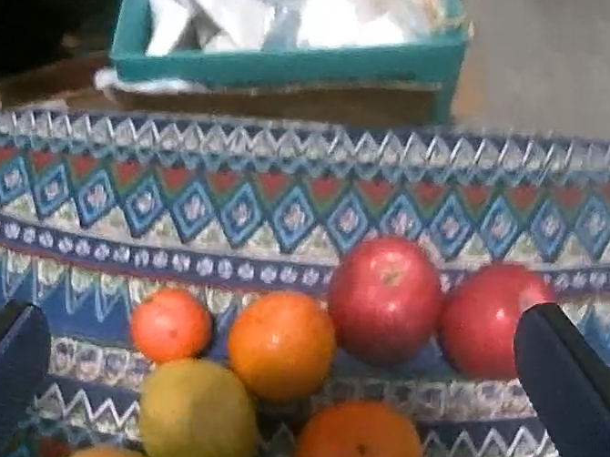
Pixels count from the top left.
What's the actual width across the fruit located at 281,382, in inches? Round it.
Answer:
2in.
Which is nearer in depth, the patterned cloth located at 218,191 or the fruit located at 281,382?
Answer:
The fruit.
